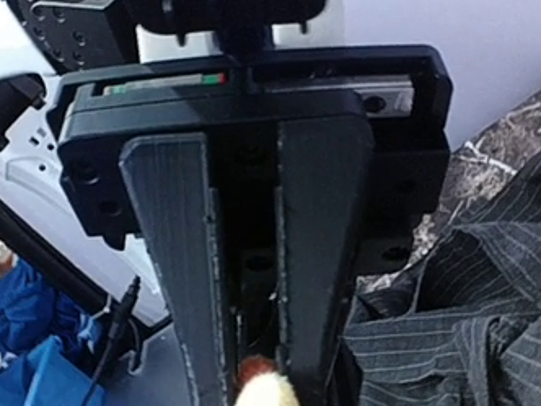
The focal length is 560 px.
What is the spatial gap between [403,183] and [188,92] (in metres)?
0.063

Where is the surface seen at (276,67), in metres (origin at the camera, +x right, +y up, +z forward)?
(0.001, 0.032, 0.131)

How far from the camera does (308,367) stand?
102 millimetres

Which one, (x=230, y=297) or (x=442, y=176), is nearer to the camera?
(x=230, y=297)

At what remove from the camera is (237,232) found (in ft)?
0.414

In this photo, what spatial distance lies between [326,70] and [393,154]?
0.027 metres

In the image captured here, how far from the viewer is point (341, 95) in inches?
4.77

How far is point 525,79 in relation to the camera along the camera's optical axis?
1.922ft

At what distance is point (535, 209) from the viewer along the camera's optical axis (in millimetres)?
412

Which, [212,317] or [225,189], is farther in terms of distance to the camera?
[225,189]

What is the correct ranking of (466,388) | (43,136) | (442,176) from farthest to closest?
(43,136) > (466,388) > (442,176)

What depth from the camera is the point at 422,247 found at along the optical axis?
0.522 m

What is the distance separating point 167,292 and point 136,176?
0.025 m

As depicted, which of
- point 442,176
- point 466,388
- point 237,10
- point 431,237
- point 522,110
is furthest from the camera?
point 522,110

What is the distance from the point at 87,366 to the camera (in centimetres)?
75.3

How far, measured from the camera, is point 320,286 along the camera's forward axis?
0.349ft

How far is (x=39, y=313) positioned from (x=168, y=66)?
699 mm

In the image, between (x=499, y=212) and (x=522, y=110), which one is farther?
(x=522, y=110)

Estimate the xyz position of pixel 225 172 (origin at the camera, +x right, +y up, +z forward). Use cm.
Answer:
(-1.0, 0.7, 12.4)

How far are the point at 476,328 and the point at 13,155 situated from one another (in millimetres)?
355

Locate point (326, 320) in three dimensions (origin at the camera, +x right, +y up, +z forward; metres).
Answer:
(0.011, -0.022, 0.105)

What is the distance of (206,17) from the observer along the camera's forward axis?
93 mm

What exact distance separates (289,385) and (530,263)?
0.267 meters
